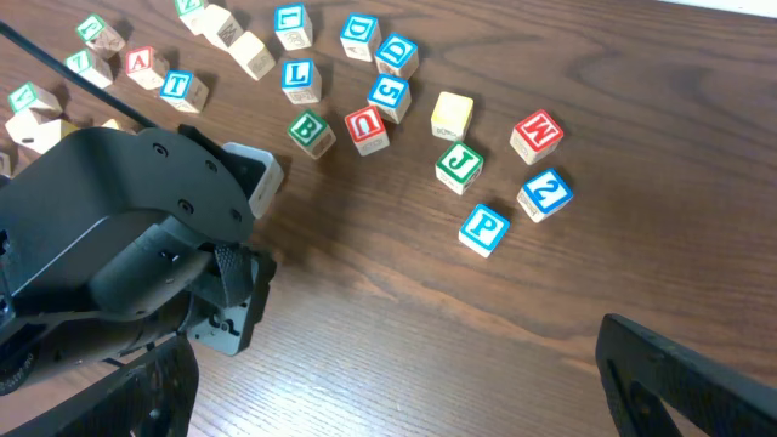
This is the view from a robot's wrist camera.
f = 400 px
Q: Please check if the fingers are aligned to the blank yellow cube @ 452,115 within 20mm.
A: no
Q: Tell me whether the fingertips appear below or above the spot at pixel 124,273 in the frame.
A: below
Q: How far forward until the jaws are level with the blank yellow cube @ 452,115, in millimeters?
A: ~279mm
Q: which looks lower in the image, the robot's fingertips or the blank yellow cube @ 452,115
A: the robot's fingertips
